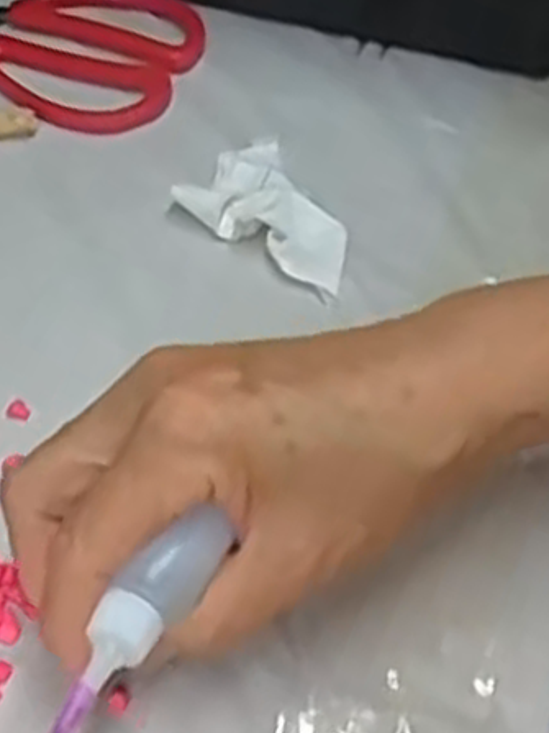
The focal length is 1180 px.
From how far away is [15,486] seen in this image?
30.4 cm

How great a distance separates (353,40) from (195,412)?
0.962 feet

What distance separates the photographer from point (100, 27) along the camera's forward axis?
51.1 centimetres

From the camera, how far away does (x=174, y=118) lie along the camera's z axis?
1.573 ft

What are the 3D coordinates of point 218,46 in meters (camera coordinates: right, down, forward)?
(-0.025, -0.140, 0.514)

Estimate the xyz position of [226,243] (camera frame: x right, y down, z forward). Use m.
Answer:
(-0.018, -0.045, 0.432)

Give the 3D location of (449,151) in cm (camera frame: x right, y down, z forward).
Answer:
(7.1, -8.7, 48.4)

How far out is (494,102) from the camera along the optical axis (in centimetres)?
51.0

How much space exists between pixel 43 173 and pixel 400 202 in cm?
13.9

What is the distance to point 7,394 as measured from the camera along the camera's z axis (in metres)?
0.386

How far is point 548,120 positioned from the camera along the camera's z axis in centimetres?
50.7

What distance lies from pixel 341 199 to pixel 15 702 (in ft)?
0.733

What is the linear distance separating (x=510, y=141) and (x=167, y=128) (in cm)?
14.2

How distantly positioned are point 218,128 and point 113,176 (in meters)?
0.052

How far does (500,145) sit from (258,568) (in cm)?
26.0

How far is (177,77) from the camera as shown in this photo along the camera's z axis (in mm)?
498

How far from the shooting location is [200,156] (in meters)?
0.463

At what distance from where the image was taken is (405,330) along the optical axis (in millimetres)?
311
